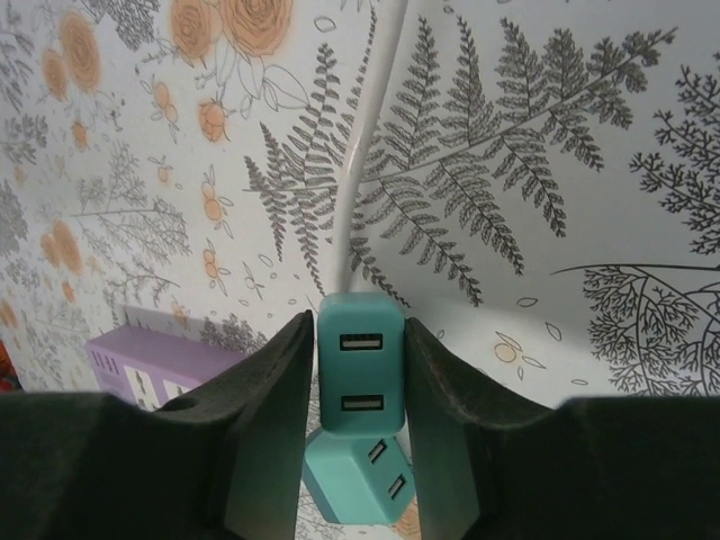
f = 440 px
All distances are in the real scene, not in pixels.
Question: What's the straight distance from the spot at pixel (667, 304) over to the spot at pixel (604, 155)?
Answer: 1.7in

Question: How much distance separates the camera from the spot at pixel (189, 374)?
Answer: 9.4in

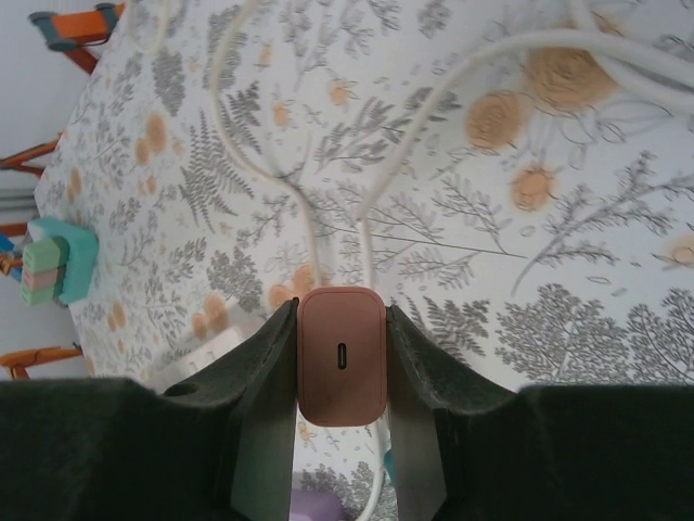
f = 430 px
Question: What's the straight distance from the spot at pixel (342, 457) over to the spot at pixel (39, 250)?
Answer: 19.3in

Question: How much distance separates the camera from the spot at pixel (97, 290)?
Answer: 25.2in

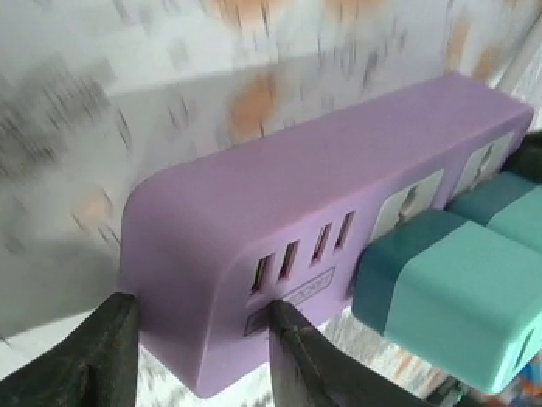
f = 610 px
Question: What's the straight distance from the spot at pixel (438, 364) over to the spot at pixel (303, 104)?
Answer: 3.1in

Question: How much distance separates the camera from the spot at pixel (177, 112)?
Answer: 5.3in

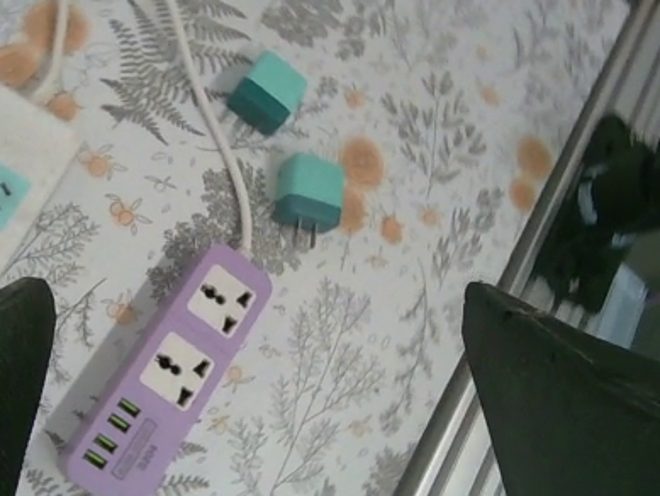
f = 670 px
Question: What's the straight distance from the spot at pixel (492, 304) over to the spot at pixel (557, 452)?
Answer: 1.3in

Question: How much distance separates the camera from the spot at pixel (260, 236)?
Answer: 17.9in

